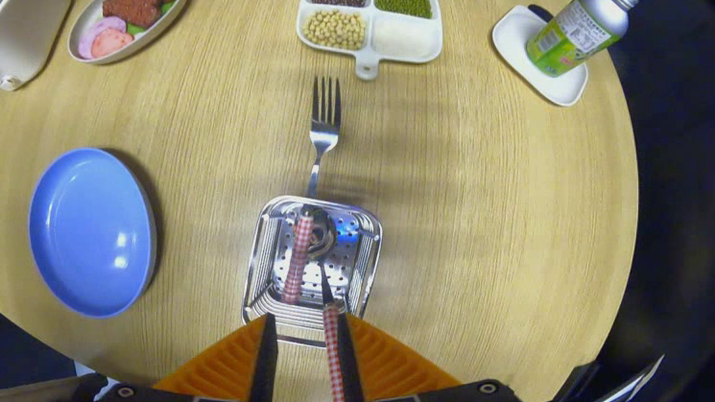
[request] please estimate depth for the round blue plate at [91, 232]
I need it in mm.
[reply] About 244 millimetres.
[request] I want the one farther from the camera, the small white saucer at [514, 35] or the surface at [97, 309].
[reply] The small white saucer at [514, 35] lies farther out.
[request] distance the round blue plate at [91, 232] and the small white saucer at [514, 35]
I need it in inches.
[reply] Roughly 21.3 inches.
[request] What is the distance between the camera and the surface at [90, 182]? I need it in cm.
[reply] Roughly 24.5 centimetres from the viewpoint.
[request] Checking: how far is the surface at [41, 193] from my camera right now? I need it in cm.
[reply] Somewhere near 21.8 centimetres.
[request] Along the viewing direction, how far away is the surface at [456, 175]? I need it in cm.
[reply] About 27.7 centimetres from the camera.
